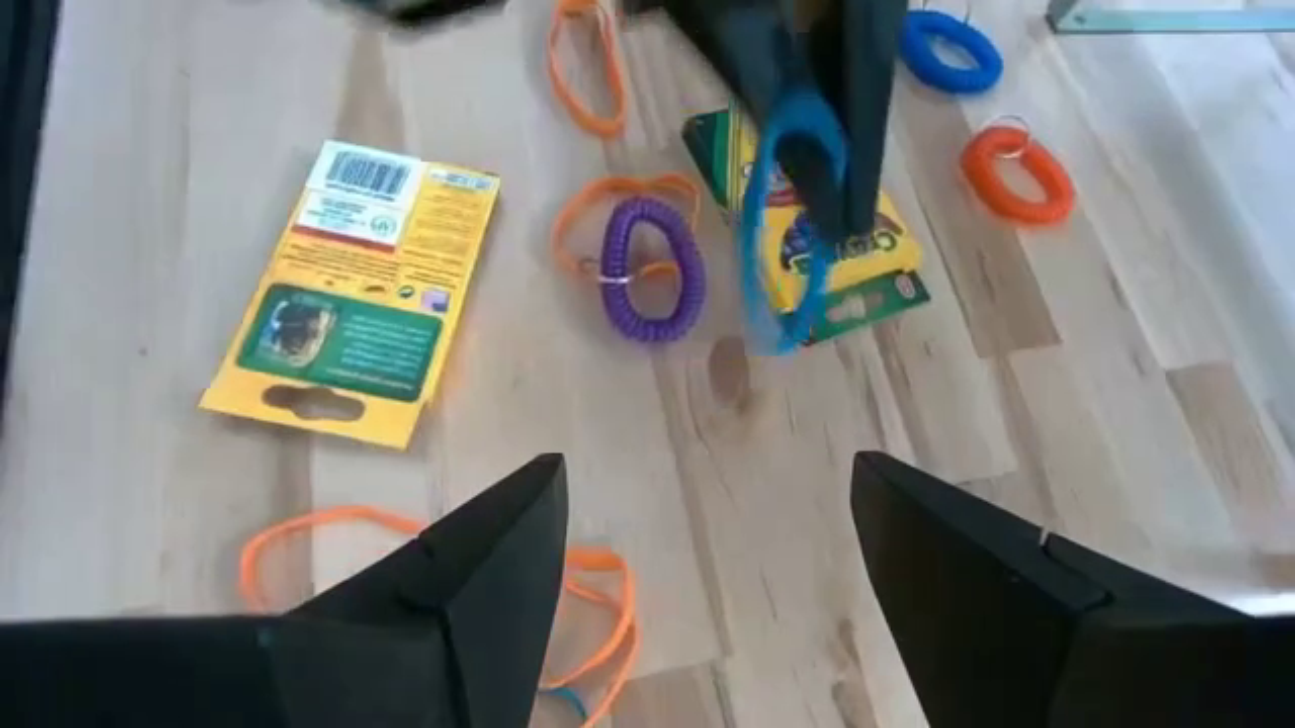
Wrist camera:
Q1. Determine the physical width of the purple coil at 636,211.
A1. I'd estimate 4.0 centimeters.

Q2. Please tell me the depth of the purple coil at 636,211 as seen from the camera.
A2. Roughly 25.8 centimeters from the viewpoint.

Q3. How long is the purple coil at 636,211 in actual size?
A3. It's about 5.8 centimeters long.

